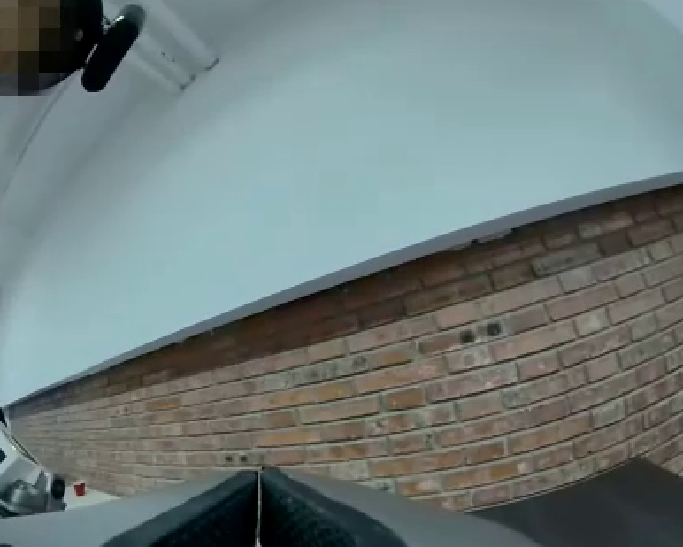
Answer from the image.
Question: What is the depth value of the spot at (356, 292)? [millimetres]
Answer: 800 millimeters

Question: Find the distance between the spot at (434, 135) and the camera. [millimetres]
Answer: 740 millimeters

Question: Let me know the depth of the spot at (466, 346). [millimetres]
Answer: 687 millimeters

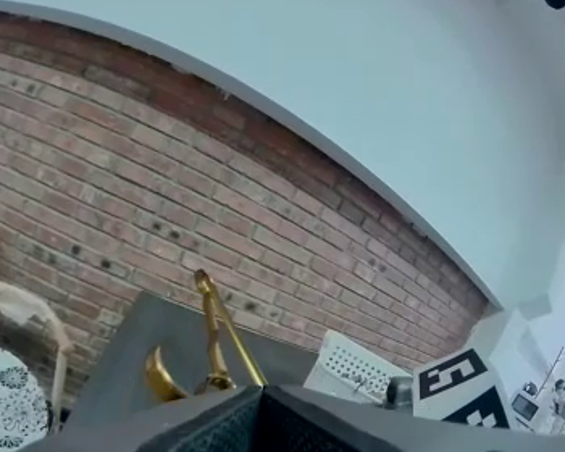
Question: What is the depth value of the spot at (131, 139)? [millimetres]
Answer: 655 millimeters

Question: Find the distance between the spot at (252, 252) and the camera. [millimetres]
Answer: 808 millimeters

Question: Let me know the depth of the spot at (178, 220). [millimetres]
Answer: 721 millimeters

